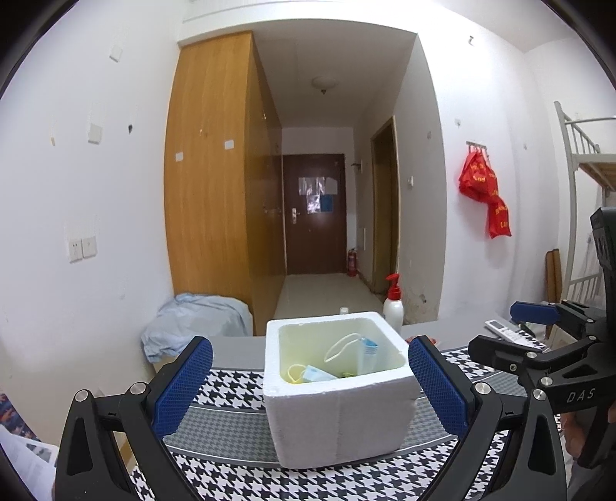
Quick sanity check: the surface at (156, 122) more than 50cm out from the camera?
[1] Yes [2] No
1
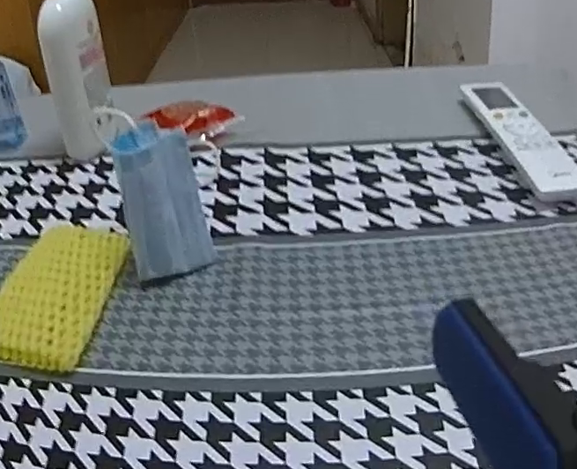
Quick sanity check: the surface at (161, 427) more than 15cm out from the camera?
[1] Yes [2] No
1
